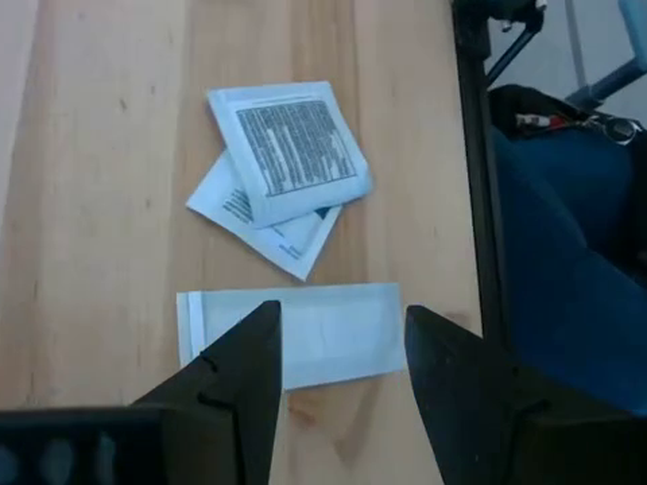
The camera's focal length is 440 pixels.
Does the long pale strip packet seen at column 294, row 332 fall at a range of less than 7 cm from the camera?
No.
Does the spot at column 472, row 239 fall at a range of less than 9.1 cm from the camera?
No.
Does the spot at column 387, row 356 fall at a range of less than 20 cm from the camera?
Yes.
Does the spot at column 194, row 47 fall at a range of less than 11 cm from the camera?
No.
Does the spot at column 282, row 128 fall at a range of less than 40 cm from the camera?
Yes.
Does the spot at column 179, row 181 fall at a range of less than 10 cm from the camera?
No.
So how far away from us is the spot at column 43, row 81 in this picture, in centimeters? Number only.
13.4
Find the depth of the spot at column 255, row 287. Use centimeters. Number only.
15.3
